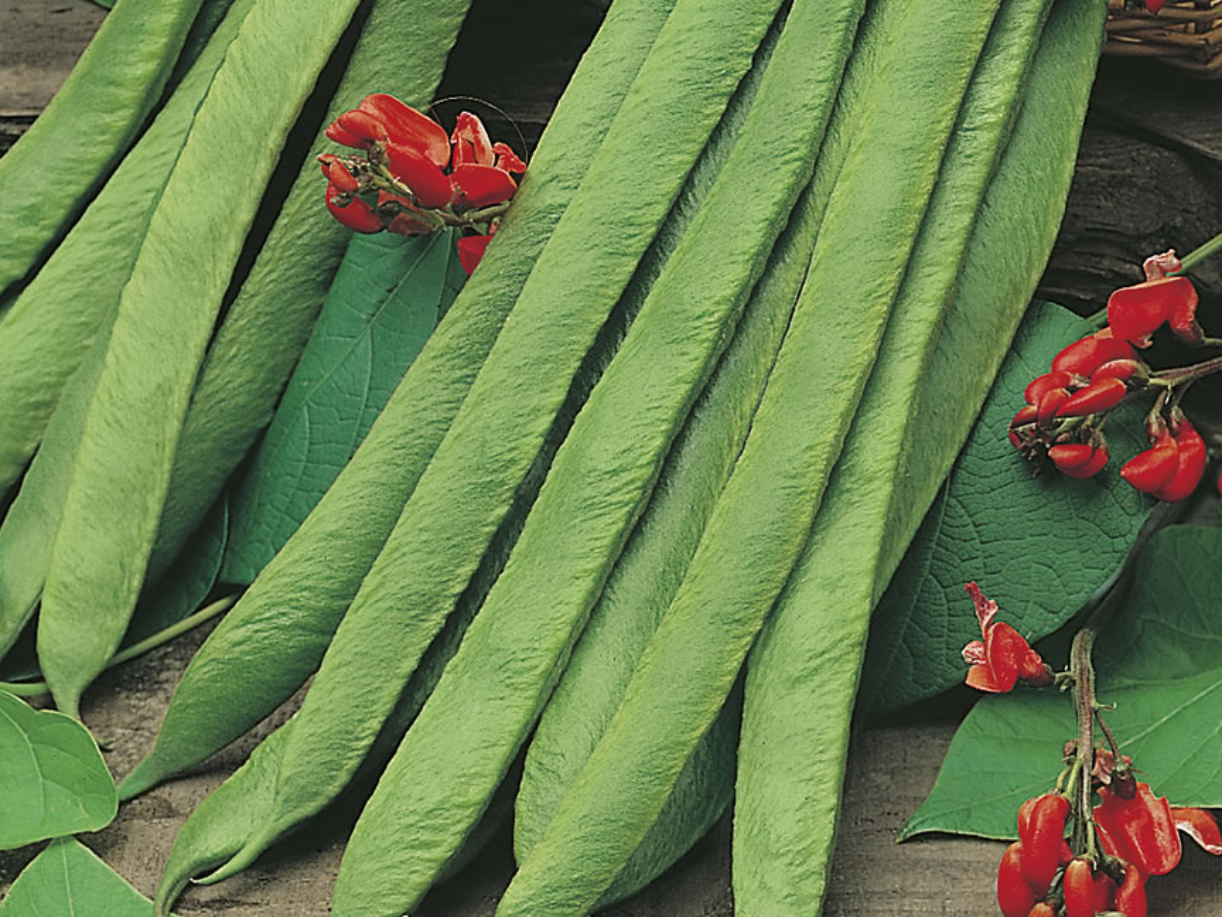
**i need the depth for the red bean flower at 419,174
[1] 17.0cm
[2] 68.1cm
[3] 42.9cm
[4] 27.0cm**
3

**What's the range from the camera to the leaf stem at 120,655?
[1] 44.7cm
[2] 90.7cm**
1

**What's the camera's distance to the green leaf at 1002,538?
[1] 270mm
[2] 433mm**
2

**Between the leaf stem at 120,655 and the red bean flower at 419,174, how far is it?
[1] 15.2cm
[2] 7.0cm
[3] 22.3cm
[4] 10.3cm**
4

